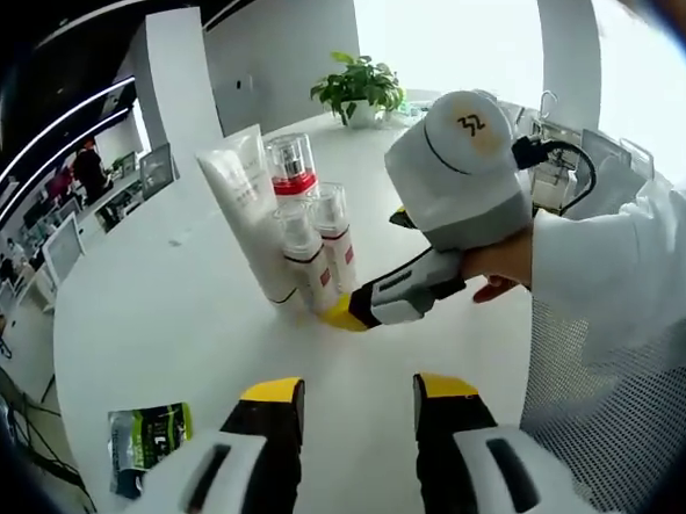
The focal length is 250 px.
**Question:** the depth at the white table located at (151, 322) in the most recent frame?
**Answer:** 0.264 metres.

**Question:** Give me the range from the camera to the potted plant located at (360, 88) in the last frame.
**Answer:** 0.806 metres.

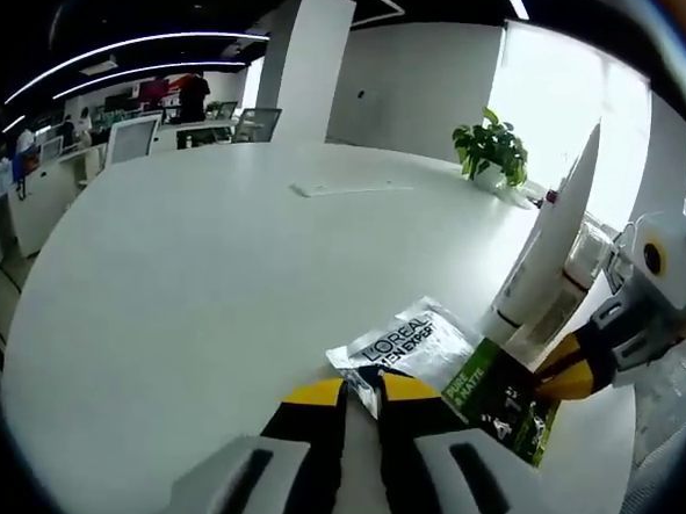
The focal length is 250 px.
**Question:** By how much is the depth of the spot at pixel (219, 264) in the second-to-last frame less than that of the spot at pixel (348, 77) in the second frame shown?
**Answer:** 2.547 metres.

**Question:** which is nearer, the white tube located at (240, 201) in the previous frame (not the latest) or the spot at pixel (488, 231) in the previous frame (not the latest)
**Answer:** The spot at pixel (488, 231) in the previous frame (not the latest).

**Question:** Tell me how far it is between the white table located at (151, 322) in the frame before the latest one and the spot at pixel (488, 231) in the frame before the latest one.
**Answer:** 0.400 metres.

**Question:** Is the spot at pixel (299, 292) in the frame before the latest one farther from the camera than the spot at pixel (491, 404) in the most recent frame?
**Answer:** Yes.

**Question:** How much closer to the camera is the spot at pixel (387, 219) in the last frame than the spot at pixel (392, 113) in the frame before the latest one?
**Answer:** 0.599 metres.

